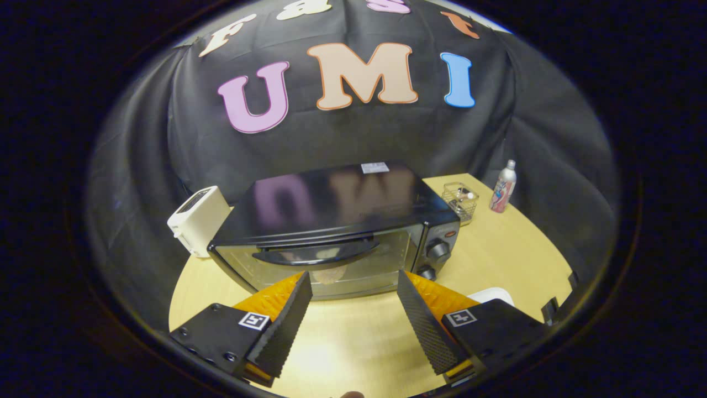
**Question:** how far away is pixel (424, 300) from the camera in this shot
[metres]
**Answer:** 0.090m

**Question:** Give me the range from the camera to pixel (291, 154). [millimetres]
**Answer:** 604mm

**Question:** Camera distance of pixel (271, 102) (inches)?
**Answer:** 18.5in

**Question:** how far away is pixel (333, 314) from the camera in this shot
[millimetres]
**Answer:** 260mm

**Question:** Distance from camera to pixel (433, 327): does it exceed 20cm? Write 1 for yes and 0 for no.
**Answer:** 0

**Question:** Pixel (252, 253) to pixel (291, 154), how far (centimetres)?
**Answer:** 52.3cm

